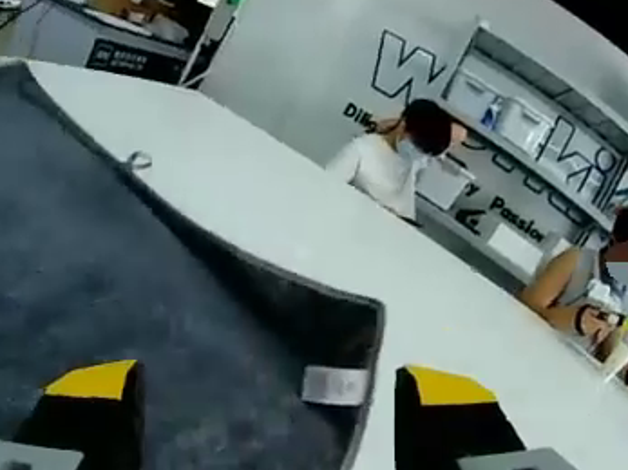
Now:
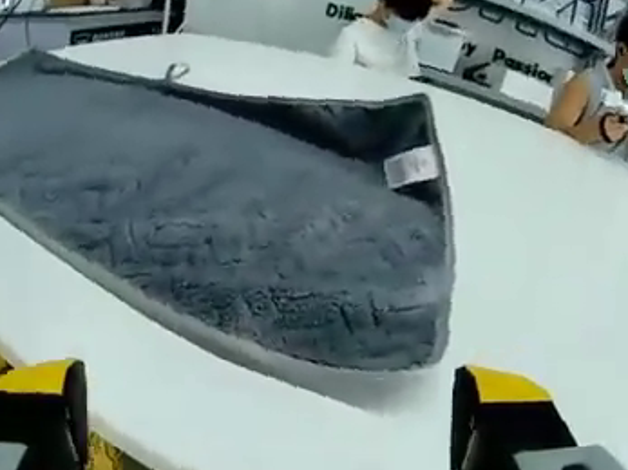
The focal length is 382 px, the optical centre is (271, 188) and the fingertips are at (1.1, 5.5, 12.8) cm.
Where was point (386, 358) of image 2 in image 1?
out of view
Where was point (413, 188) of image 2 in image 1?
[328, 409]
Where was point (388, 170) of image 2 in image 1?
[308, 380]
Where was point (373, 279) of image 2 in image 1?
out of view
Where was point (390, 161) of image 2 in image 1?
[314, 371]
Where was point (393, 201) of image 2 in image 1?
[298, 421]
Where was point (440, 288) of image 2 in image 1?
out of view
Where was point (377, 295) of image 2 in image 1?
out of view
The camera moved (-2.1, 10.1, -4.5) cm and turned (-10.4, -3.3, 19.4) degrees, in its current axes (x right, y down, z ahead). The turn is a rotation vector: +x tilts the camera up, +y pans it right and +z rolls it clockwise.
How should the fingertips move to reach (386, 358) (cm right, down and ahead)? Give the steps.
Same point in image 1: out of view, so can't triangulate
Estimated depth ≈ 16.8 cm
Right of the camera ≈ 5.6 cm
Down from the camera ≈ 8.4 cm
From the fingertips = (right, down, depth) - fingertips = (5.6, 8.4, 16.8) - (1.1, 5.5, 12.8) = (4.5, 2.9, 4.0) cm
Would the fingertips close on that exact spot? no
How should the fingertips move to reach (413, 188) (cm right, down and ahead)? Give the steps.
Same point in image 1: (328, 409)
Lens distortion: too large to triangulate
Estimated depth ≈ 34.1 cm
Right of the camera ≈ 13.3 cm
Down from the camera ≈ 0.0 cm
From the fingertips = (right, down, depth) - fingertips = (13.3, 0.0, 34.1) - (1.1, 5.5, 12.8) = (12.2, -5.5, 21.3) cm
Would the fingertips close on that exact spot? no
